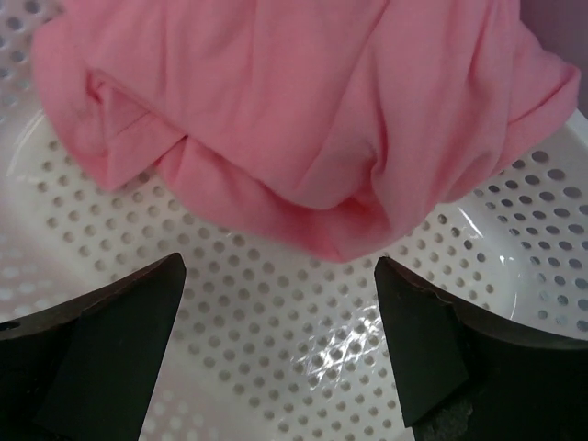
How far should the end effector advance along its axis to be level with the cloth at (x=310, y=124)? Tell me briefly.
Close to 4.6 centimetres.
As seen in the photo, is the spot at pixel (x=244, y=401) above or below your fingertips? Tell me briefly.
In the photo, the spot at pixel (x=244, y=401) is below the fingertips.
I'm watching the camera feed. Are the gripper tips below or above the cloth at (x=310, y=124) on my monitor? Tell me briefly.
The gripper tips appear below the cloth at (x=310, y=124) in the picture.
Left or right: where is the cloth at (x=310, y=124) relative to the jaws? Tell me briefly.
Going by the photo, right.
